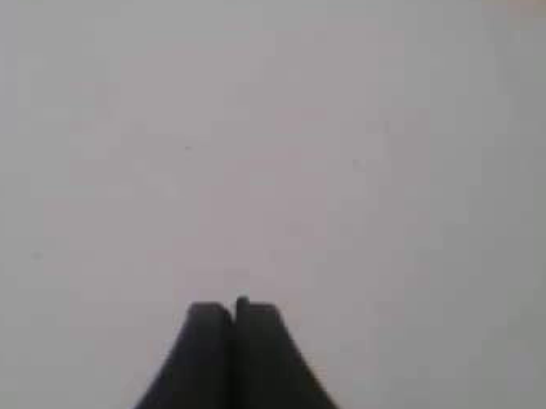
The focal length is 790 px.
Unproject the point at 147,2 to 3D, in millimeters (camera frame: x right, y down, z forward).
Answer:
(-67, -108, 413)

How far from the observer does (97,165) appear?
0.338 m

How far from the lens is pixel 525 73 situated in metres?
0.386

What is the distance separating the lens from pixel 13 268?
300mm

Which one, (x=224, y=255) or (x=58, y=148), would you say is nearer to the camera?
(x=224, y=255)

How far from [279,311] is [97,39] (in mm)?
182

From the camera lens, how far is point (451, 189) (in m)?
0.338

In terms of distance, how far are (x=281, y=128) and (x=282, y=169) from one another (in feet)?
0.084

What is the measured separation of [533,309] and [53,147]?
0.206 metres

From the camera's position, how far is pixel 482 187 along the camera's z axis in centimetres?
33.9

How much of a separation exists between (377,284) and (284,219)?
46 mm

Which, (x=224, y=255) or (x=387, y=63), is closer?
(x=224, y=255)

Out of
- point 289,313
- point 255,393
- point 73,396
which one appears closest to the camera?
point 255,393

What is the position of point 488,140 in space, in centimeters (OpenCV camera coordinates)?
(9.5, -2.8, 35.7)

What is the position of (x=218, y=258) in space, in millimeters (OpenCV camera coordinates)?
(-21, 21, 309)

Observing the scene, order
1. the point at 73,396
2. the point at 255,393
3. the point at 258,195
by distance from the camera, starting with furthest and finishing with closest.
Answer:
the point at 258,195, the point at 73,396, the point at 255,393

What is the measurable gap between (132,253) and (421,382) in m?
0.116

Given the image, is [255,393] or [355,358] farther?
[355,358]

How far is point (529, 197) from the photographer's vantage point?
337 mm

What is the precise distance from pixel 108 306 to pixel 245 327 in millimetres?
194

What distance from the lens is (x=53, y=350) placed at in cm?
27.8

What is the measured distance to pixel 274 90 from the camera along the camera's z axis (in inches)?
14.68

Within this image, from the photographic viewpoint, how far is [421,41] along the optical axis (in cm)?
40.0
